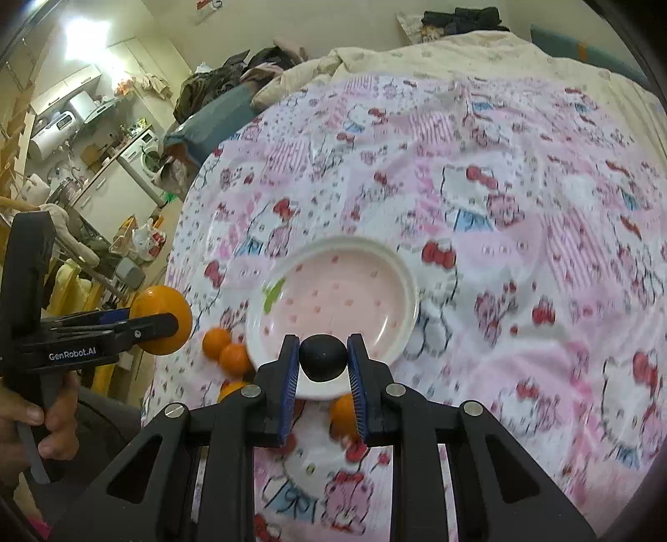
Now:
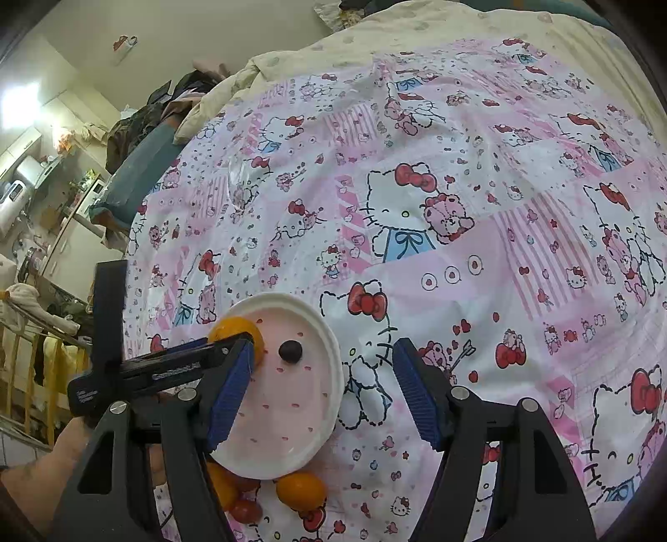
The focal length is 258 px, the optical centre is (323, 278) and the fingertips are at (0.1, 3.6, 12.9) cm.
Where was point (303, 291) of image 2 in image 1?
[381, 241]
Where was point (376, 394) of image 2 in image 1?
[440, 328]
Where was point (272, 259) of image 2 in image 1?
[354, 213]
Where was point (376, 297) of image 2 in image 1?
[447, 254]
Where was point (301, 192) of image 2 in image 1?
[383, 168]
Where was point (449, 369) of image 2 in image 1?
[497, 318]
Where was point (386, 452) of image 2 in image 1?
[442, 380]
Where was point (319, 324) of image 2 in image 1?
[398, 266]
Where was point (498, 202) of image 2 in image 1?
[544, 207]
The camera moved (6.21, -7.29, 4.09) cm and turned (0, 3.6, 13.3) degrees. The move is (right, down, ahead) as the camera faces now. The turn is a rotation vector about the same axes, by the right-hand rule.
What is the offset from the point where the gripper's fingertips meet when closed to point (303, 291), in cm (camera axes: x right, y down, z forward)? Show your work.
Same point in image 1: (381, 241)
Lens distortion: small
With the camera's turn undone = (381, 241) rotated by (0, -3.6, -13.3) degrees = (354, 231)
Shift in y = 231 - 291 = -60 px
Pixels from centre = 231 - 278 = -47 px
Depth = (focal length * move down - pixels from centre * move ahead) / shift = (258 * (-7.29) - (-47) * 4.09) / (-60) = (-1880.82 - (-192.23)) / (-60) = -1688.59 / (-60) = 28.1 cm
Right of the camera = (x - centre x) * depth / focal length = (303 - 323) * 28.1 / 258 = -2.2 cm
Down from the camera = (y - centre y) * depth / focal length = (291 - 278) * 28.1 / 258 = 1.4 cm
Offset = (right, down, depth) - fingertips = (-2.2, 1.4, 28.1) - (0.1, 3.6, 12.9) = (-2.3, -2.2, 15.2) cm
If I closed now, would that point be between the fingertips? no
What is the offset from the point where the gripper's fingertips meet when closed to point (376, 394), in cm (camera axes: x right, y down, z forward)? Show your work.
Same point in image 1: (440, 328)
Lens distortion: too large to triangulate
Depth: about 19.2 cm
Right of the camera: about 4.3 cm
Down from the camera: about 9.5 cm
Offset = (right, down, depth) - fingertips = (4.3, 9.5, 19.2) - (0.1, 3.6, 12.9) = (4.2, 5.9, 6.3) cm
If I closed now, would that point be between the fingertips? no
